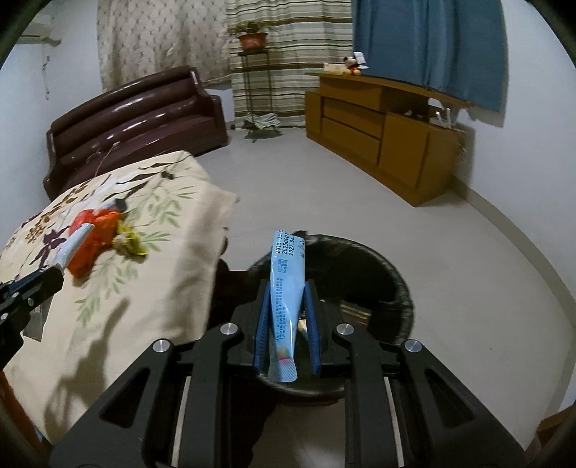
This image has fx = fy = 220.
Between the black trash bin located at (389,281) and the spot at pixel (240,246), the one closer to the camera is the black trash bin located at (389,281).
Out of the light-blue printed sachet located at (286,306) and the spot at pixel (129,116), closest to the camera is the light-blue printed sachet located at (286,306).
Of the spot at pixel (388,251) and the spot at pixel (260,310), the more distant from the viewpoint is the spot at pixel (388,251).
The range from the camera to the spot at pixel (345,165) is 1608 millimetres.
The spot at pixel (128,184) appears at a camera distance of 366 millimetres.
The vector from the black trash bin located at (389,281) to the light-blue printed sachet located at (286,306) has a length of 237 millimetres.
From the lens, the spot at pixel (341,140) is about 1602 millimetres away.
